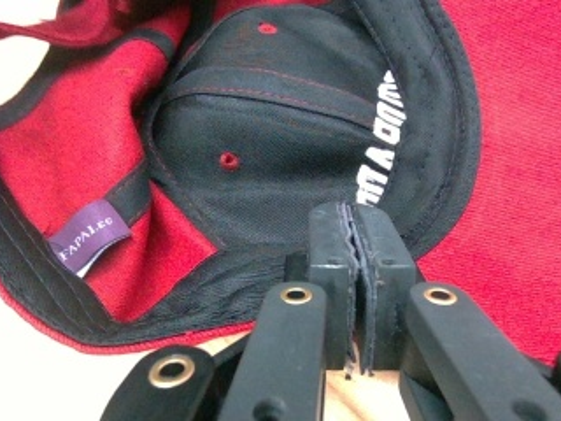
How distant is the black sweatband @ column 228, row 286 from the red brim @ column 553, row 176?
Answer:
It's about 12.3 cm.
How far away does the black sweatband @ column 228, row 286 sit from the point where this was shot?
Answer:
That's 12.4 cm.
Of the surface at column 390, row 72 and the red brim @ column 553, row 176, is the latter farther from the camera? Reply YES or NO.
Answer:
NO
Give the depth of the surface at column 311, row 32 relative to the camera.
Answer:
I'd say 17.1 cm.
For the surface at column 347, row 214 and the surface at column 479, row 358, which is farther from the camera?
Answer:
The surface at column 347, row 214, it's more distant.
